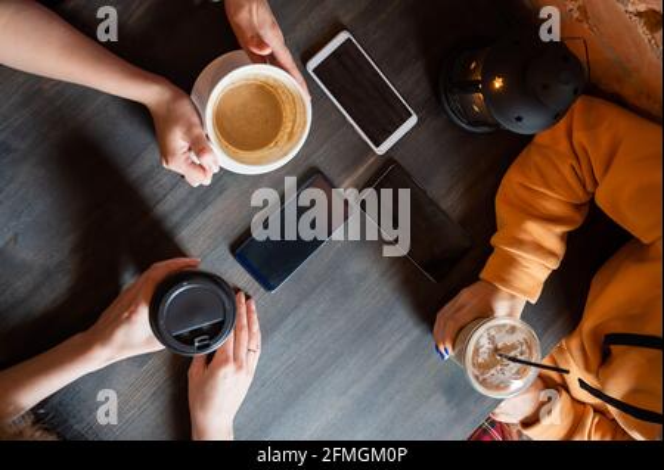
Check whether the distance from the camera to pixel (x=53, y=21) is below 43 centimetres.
No.
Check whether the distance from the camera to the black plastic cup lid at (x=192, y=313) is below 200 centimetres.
Yes.
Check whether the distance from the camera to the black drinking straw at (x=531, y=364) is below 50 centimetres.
No.
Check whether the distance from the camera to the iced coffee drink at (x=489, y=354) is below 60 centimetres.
No.
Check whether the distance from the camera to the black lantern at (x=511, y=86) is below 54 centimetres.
No.
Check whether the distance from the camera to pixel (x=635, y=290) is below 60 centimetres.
No.
